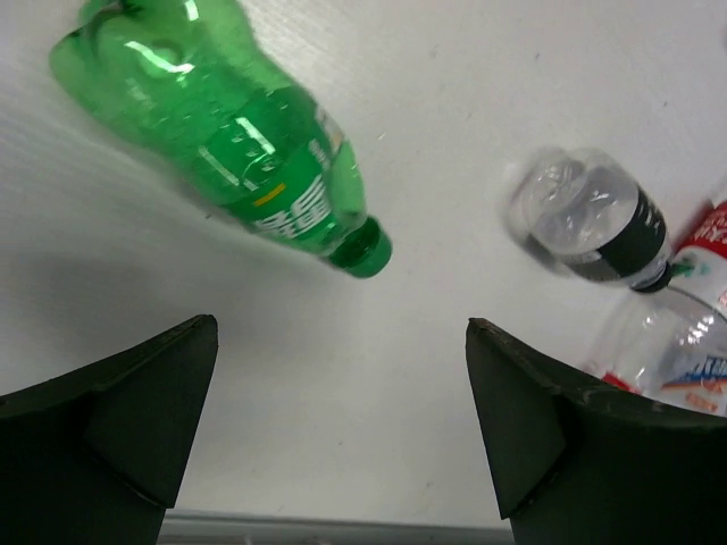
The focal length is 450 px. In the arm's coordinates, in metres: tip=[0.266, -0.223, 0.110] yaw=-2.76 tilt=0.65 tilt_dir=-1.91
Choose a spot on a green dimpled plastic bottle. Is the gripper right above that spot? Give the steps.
Green dimpled plastic bottle: at (175, 74)
Spot straight below the gripper: (260, 241)
Offset right in the image ≈ -0.036 m
Offset up in the image ≈ 0.078 m
Image right, in the arm's axes = (cos(yaw), sin(yaw)) = (cos(-2.76), sin(-2.76)) = (-0.928, -0.372)
Image up, in the arm's axes = (-sin(yaw), cos(yaw)) = (0.372, -0.928)
Move = offset right × image right + offset up × image up = -0.036 × (-0.928, -0.372) + 0.078 × (0.372, -0.928) = (0.062, -0.059) m
Target = tip + move = (0.266, -0.223) + (0.062, -0.059) = (0.328, -0.282) m
Length of the move = √(0.062² + (-0.059)²) = 0.086 m
Lined up (within 0.02 m)? 0.086 ≥ 0.02, so no
